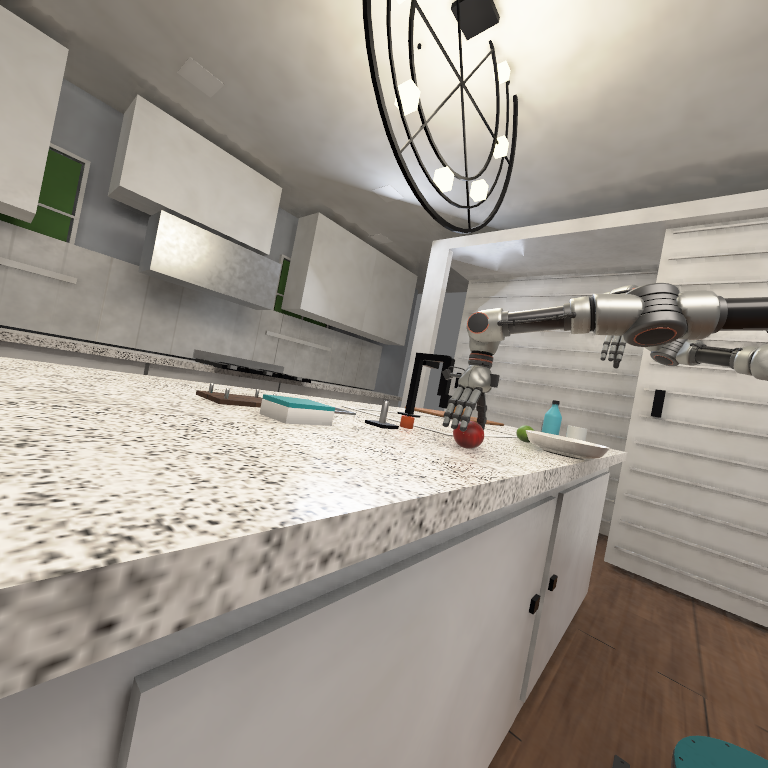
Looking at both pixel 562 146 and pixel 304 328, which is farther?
pixel 304 328

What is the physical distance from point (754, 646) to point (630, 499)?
0.922 metres

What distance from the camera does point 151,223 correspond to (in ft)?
9.409

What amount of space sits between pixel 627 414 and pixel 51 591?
402.3cm

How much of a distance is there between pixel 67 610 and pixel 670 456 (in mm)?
3228

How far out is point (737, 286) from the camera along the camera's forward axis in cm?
237.4

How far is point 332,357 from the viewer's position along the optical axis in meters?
5.188

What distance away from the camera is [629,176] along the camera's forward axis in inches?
105.38

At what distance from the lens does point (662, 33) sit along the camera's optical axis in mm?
1694

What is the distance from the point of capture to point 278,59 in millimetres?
2247

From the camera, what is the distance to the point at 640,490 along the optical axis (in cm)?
256.5

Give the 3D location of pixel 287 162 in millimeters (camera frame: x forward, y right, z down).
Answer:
(3354, -936, -2149)

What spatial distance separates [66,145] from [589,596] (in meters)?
5.167

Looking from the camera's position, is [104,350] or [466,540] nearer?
[466,540]

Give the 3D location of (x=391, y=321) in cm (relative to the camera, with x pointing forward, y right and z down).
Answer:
(527.4, 11.4, -95.3)

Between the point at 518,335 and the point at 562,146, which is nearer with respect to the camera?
the point at 562,146

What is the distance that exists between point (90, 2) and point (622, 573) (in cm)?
521.3

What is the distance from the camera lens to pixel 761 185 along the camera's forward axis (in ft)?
8.253

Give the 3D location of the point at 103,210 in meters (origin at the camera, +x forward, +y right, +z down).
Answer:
(3.093, -2.509, -1.552)

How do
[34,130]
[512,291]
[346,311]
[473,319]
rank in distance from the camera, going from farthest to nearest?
1. [346,311]
2. [512,291]
3. [34,130]
4. [473,319]

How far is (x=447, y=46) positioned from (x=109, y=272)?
318.3 centimetres

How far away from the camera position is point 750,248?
2.357 meters

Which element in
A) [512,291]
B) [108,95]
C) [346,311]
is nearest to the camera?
[108,95]
